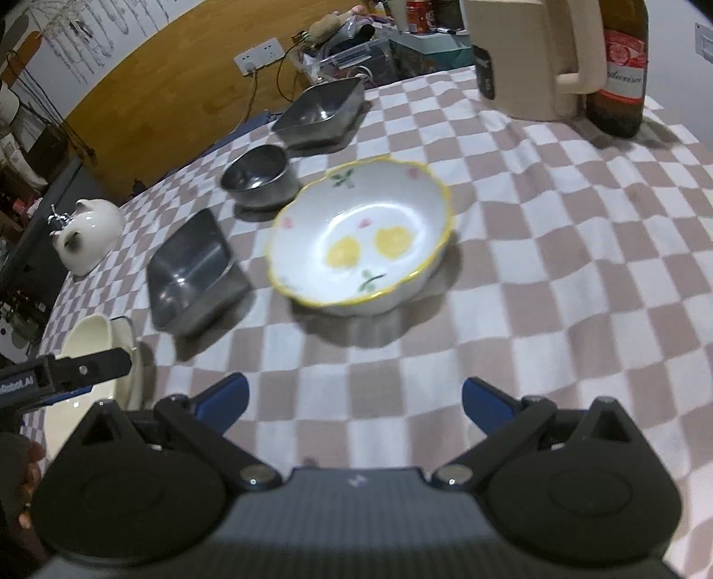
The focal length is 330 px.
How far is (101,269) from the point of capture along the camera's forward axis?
492 mm

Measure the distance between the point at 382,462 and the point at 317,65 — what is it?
87.0cm

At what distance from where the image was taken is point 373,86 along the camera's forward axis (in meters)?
0.765

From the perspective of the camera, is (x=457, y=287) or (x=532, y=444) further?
(x=457, y=287)

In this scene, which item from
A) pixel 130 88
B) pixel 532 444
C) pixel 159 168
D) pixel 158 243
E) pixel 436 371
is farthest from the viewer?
pixel 159 168

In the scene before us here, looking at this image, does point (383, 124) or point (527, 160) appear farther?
point (383, 124)

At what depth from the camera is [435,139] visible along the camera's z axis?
33.0 cm

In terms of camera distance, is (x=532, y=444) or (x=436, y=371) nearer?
(x=532, y=444)

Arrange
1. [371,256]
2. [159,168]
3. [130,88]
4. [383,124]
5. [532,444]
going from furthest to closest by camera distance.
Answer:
[159,168], [130,88], [383,124], [371,256], [532,444]

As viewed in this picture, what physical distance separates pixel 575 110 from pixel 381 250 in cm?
29.6

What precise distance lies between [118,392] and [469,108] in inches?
19.27

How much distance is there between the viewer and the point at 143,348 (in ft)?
1.063

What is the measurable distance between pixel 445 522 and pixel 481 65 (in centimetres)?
42.0

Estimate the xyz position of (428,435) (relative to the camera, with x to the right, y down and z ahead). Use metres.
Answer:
(0.042, 0.078, 0.183)

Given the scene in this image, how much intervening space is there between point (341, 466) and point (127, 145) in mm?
1433

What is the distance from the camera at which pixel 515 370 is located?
0.185 metres

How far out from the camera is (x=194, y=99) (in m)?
0.947

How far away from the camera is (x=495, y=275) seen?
0.729 feet

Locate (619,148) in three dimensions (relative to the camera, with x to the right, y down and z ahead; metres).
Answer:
(0.276, -0.166, 0.237)

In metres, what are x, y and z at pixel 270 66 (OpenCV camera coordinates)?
(-0.310, -0.856, 0.927)

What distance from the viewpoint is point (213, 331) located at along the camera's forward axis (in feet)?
0.962

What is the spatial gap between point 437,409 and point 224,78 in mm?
1263

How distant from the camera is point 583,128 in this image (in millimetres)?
267
